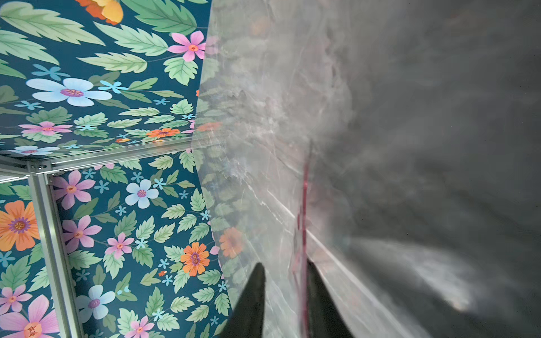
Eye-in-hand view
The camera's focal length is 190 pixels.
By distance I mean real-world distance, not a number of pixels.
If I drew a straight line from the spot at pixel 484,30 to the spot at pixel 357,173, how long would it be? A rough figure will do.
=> 2in
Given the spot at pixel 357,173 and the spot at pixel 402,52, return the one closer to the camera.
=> The spot at pixel 402,52
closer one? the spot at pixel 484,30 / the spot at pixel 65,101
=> The spot at pixel 484,30
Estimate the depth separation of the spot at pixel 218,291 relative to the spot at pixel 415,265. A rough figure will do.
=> 25in
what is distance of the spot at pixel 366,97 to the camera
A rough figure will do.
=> 3in
